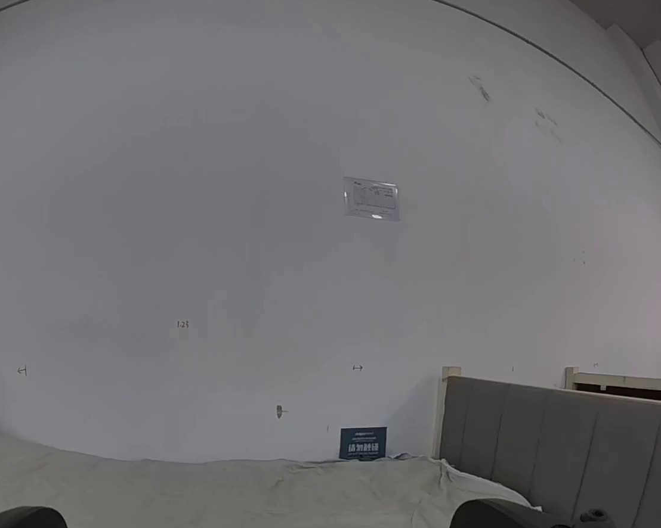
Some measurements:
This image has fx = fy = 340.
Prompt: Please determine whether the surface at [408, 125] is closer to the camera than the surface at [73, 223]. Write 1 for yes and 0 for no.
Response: 0

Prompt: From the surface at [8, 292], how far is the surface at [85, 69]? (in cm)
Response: 110 cm

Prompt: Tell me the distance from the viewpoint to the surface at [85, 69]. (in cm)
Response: 118 cm

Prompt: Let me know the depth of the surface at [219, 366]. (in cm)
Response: 102 cm

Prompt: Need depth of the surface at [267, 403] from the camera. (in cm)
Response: 103 cm

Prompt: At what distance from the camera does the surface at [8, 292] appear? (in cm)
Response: 88 cm

